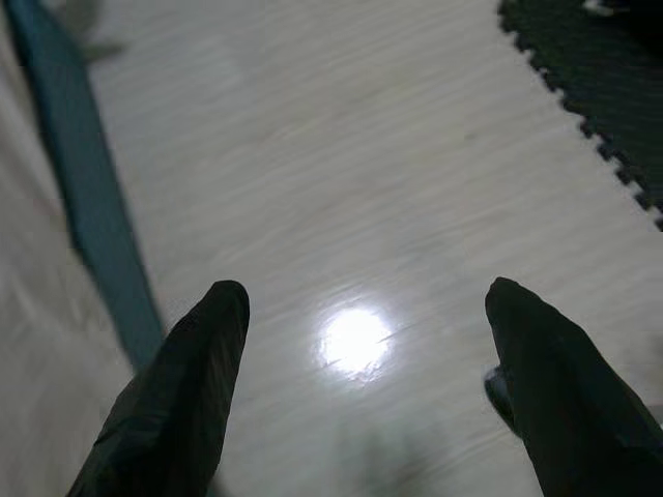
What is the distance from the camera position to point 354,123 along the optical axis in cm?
80.0

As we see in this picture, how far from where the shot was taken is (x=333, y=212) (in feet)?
2.464

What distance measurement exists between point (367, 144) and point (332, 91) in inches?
5.19

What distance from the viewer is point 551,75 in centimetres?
81.4

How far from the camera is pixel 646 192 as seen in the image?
0.717 metres

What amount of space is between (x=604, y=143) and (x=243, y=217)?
0.672 metres

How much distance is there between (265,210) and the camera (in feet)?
2.562

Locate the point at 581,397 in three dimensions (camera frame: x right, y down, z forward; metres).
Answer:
(0.038, 0.023, 0.065)

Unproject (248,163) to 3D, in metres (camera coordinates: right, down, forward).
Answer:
(-0.166, -0.162, 0.811)

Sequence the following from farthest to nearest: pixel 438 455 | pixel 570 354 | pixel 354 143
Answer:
pixel 354 143 → pixel 438 455 → pixel 570 354

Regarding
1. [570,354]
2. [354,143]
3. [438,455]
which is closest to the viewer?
[570,354]

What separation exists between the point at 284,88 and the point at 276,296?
1.354 ft

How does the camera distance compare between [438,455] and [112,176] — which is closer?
[438,455]

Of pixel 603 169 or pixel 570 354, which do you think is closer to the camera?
pixel 570 354

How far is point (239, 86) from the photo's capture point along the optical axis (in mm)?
847

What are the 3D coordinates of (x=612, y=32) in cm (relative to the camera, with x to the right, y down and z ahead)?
(54.0, -41.9, 81.7)

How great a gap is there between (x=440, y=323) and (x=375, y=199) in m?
0.244

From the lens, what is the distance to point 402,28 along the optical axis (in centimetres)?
83.1

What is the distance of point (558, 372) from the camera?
71 mm

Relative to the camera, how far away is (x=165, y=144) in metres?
0.844

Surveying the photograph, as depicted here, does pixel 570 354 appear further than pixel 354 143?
No

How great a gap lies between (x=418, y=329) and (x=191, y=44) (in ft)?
2.430

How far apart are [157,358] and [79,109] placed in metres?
0.863
